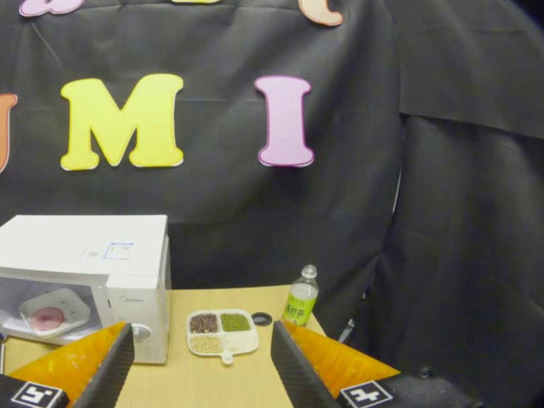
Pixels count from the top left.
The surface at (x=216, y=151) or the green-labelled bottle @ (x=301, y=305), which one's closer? The green-labelled bottle @ (x=301, y=305) is the nearer one.
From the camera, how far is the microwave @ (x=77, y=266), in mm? 360 mm.
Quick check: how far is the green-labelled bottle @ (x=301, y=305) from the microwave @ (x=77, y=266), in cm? I'd say 44.6 cm.
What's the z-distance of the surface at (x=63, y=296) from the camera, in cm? About 48.2 cm from the camera.
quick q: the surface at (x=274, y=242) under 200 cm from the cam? yes
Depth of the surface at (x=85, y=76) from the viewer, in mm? It's 570 mm away.
